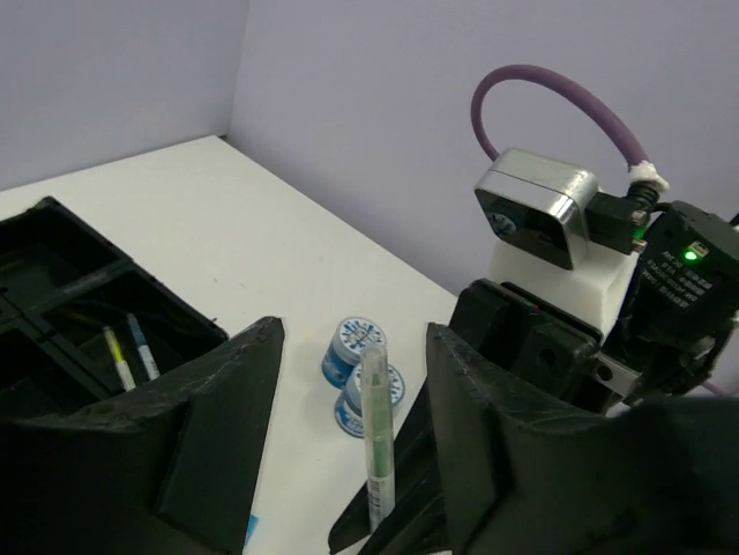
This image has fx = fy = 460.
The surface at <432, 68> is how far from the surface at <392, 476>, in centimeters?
65.8

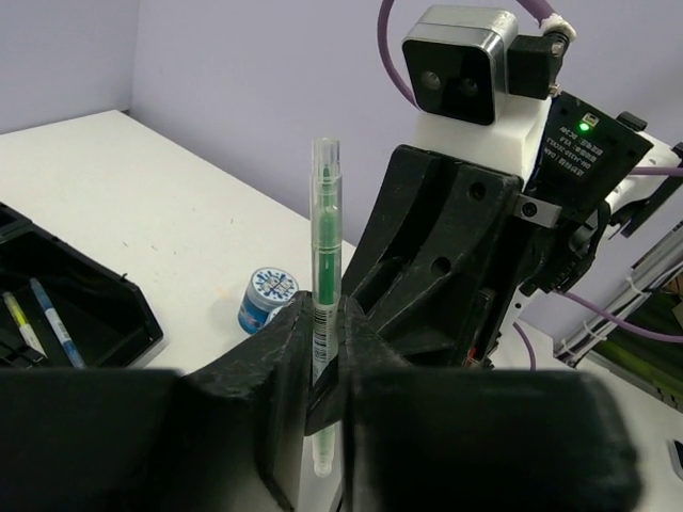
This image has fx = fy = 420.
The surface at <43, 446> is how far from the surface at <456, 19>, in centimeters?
18.8

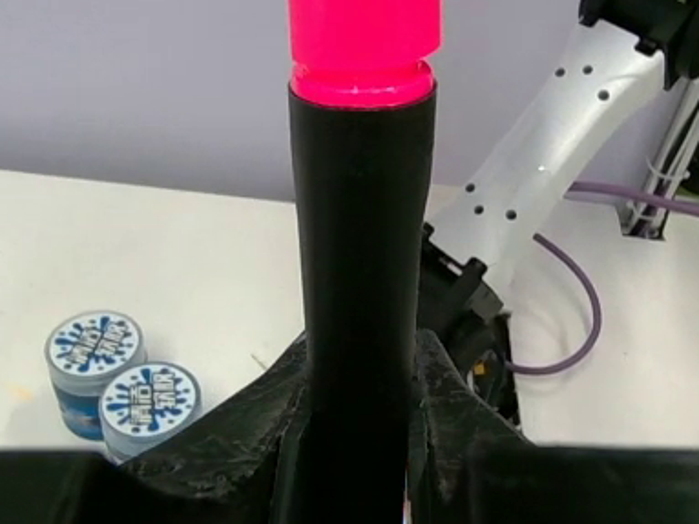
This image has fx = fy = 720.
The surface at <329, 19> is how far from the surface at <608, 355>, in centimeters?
62.5

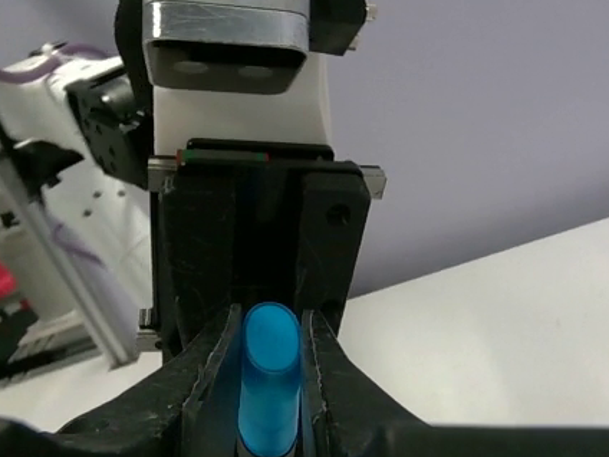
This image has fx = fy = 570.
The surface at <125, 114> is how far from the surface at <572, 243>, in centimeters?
54.0

